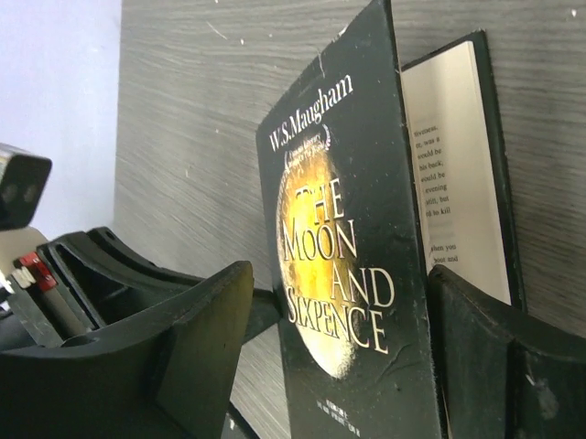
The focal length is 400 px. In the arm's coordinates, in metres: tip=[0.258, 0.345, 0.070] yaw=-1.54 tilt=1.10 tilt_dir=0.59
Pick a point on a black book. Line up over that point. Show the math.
Black book: pixel (385, 192)
Where the gripper would land: (357, 269)
Offset right in the picture ≈ 0.019 m
Offset up in the picture ≈ 0.029 m
Picture right, in the arm's axes = (cos(yaw), sin(yaw)) = (cos(-1.54), sin(-1.54)) = (0.031, -1.000)
Picture up, in the arm's axes = (-sin(yaw), cos(yaw)) = (1.000, 0.031)
Move = offset right * picture right + offset up * picture up = 0.019 * (0.031, -1.000) + 0.029 * (1.000, 0.031) = (0.030, -0.018) m
New position = tip + move = (0.258, 0.345) + (0.030, -0.018) = (0.288, 0.327) m
Length of the move = sqrt(0.030^2 + (-0.018)^2) = 0.035 m
Already lined up (within 0.02 m)? 0.035 >= 0.02, so no
